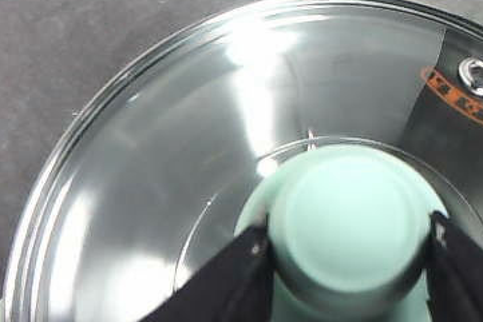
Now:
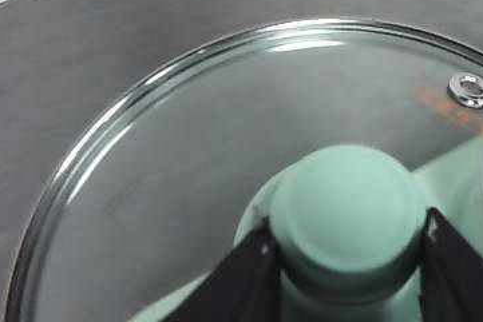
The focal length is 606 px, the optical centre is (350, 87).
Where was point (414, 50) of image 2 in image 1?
moved
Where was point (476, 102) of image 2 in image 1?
moved
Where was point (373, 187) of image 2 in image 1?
moved
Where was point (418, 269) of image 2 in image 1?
on the gripper
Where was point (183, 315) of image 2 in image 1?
on the gripper
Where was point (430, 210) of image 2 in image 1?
on the gripper
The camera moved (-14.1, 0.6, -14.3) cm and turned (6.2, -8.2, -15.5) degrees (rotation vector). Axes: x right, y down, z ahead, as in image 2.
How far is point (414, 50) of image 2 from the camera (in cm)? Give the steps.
Match in image 1: it moved, so can't triangulate
Depth ≈ 18.8 cm
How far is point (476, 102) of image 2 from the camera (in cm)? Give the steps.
Match in image 1: it moved, so can't triangulate
Depth ≈ 17.8 cm
